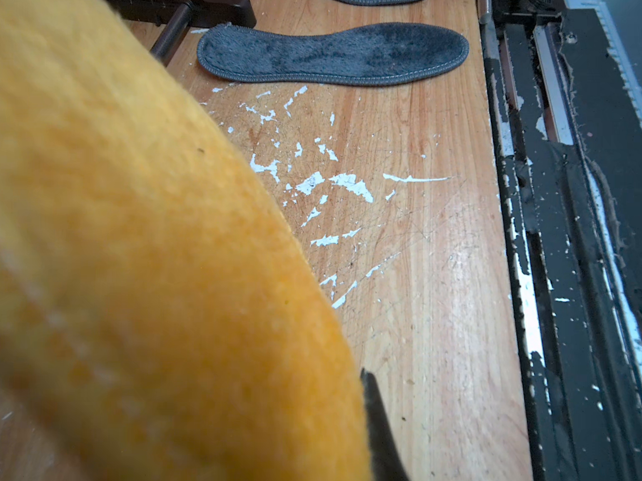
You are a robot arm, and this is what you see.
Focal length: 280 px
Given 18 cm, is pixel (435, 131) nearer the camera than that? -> no
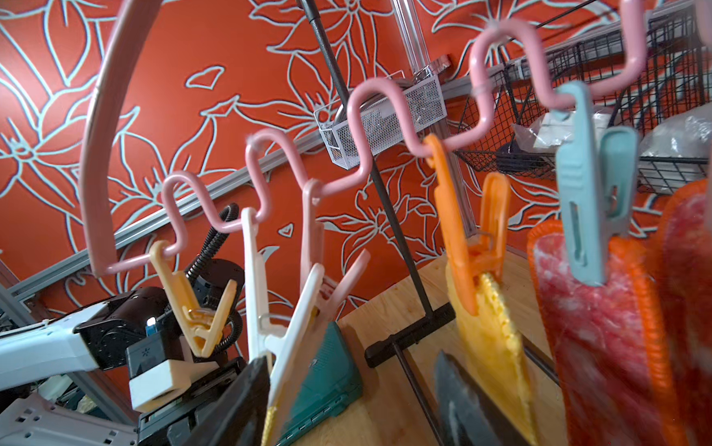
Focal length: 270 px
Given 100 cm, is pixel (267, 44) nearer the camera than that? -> yes
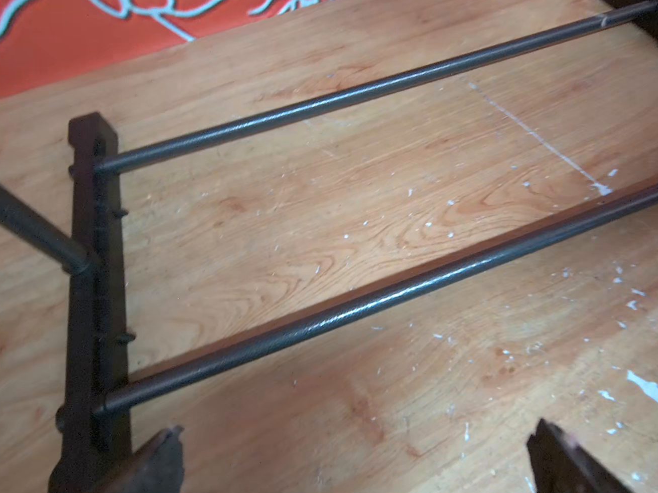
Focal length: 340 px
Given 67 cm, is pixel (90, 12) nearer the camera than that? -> yes
